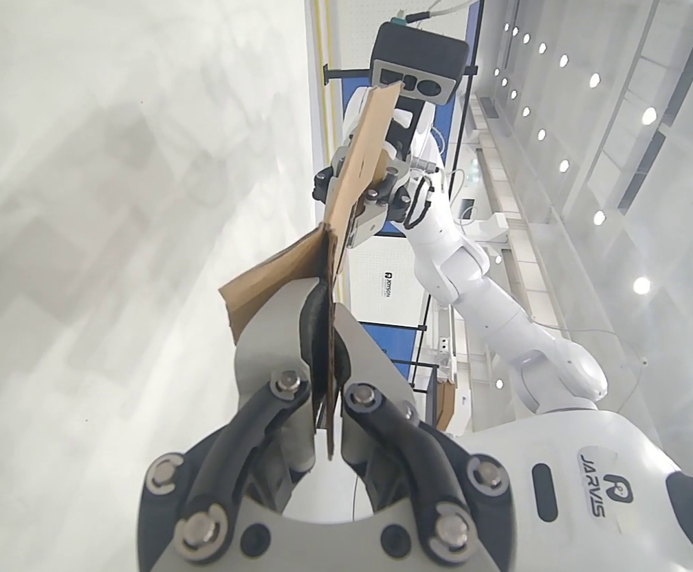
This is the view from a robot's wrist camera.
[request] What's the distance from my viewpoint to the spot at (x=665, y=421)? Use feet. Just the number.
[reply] 11.4
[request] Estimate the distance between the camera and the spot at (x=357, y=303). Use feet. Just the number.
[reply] 13.2
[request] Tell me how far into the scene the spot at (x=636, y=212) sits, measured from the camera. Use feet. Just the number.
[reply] 13.9
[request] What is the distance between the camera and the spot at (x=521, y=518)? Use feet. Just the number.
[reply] 1.3
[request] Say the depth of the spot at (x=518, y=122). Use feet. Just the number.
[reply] 21.9
